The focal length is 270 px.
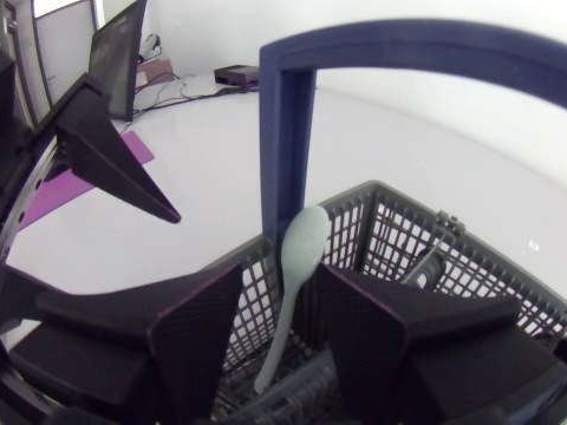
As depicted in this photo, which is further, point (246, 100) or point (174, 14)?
point (174, 14)

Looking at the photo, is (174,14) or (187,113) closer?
(187,113)

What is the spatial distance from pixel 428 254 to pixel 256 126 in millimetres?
475

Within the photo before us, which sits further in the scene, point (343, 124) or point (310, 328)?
point (343, 124)

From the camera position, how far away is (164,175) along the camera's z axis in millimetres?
418

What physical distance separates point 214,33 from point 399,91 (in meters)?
0.997

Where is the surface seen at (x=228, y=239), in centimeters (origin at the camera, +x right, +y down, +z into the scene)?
(-6.2, 3.0, 29.8)

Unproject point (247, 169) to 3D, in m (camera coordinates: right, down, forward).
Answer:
(-0.057, -0.067, 0.415)

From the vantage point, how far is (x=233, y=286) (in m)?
0.114

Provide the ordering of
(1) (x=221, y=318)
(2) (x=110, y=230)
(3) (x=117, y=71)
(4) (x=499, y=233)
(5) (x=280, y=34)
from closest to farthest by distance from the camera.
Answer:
(1) (x=221, y=318), (4) (x=499, y=233), (2) (x=110, y=230), (3) (x=117, y=71), (5) (x=280, y=34)

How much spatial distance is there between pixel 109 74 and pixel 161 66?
121.0 centimetres

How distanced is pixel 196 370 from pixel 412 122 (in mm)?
638

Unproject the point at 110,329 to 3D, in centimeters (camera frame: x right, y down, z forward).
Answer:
(-3.6, 2.5, 4.4)

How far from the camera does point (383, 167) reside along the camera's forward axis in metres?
0.401

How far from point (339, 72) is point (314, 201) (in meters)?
0.544

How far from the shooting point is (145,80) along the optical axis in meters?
1.641

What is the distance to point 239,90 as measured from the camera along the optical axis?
789 millimetres

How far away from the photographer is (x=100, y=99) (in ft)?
0.348

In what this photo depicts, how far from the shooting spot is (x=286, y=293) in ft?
0.491

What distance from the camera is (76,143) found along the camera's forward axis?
10.1cm

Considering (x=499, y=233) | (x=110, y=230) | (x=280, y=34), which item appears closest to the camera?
(x=499, y=233)

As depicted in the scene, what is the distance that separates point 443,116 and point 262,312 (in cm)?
59.7

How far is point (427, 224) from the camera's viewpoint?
0.140 metres
